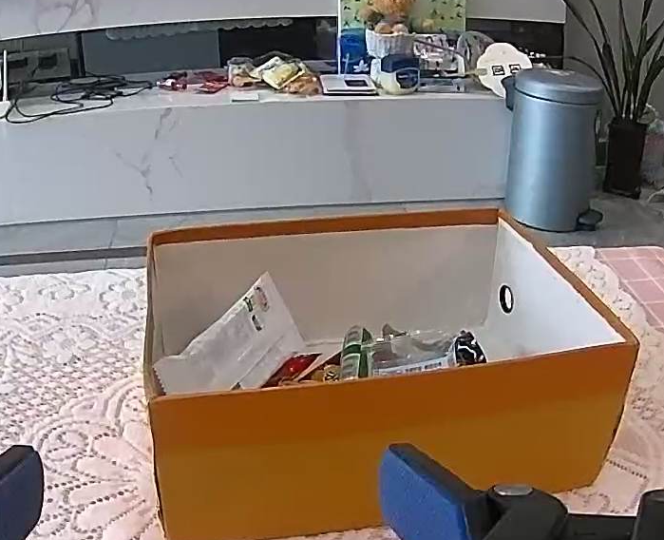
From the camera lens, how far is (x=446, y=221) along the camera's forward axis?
23.14 inches

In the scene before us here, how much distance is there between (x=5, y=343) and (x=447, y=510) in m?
0.58

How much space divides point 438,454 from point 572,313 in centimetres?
15.9

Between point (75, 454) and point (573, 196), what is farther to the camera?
point (573, 196)

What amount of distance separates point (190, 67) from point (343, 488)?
1863mm

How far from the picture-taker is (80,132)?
177.9cm

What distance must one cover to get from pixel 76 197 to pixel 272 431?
1650mm

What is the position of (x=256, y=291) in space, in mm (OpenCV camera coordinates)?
(-53, 15, 499)

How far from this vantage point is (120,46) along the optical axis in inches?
77.61

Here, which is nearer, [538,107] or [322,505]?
[322,505]

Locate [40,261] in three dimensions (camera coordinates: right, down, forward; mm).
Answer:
(-726, -23, 1668)

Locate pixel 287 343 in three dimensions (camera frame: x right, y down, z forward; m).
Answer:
(-0.032, 0.054, 0.517)

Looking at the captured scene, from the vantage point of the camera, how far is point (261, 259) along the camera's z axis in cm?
56.2

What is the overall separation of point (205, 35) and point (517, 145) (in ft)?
3.15

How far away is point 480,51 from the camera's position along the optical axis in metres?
2.03

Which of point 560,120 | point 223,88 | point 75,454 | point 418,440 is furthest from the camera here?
point 223,88

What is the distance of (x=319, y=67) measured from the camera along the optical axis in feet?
6.86

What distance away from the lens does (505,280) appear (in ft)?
1.97

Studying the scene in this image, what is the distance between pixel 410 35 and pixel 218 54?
0.58m

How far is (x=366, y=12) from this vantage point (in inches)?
78.44

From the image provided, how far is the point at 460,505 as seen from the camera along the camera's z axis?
0.359 ft

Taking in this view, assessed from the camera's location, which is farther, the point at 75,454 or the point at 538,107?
the point at 538,107

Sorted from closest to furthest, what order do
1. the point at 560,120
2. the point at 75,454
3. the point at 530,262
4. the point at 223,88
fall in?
the point at 75,454 < the point at 530,262 < the point at 560,120 < the point at 223,88
